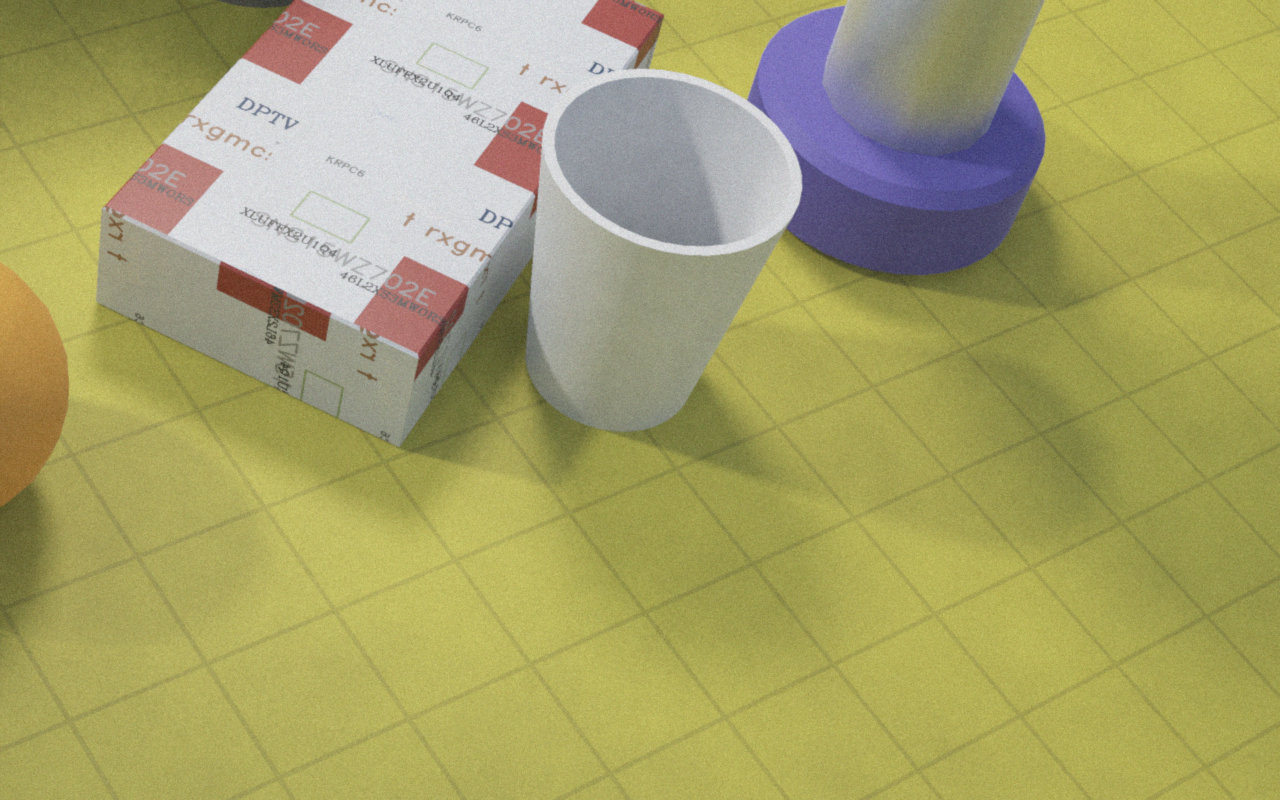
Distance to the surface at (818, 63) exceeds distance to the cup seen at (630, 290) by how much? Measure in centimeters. roughly 11.7cm
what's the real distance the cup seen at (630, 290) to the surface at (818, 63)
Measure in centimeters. roughly 14.9cm
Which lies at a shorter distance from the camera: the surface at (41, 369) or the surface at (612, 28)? the surface at (41, 369)
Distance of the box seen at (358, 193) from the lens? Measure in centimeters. roughly 62.5cm
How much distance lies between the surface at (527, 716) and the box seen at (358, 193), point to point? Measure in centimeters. roughly 14.9cm
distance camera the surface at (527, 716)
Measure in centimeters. roughly 57.2cm
